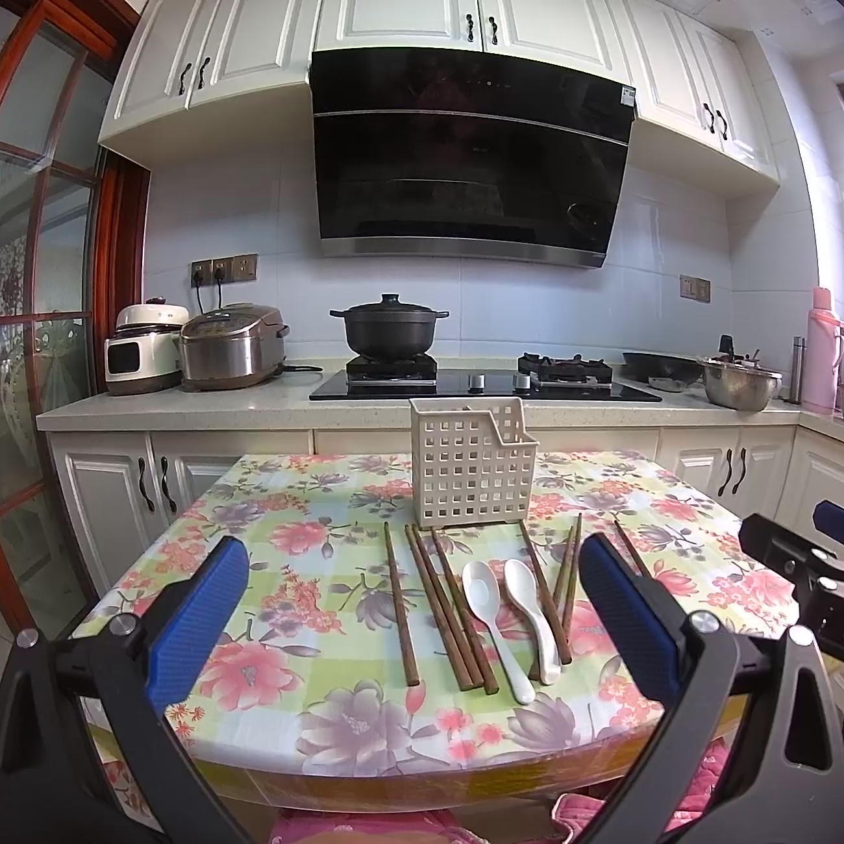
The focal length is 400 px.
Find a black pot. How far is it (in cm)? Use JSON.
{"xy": [388, 329], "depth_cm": 90.8}
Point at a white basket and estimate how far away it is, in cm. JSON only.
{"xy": [474, 449], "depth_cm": 45.7}
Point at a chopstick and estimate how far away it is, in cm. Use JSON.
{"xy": [464, 611], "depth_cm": 32.6}
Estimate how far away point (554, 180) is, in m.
0.951
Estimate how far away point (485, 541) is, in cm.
45.2
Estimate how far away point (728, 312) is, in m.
1.276
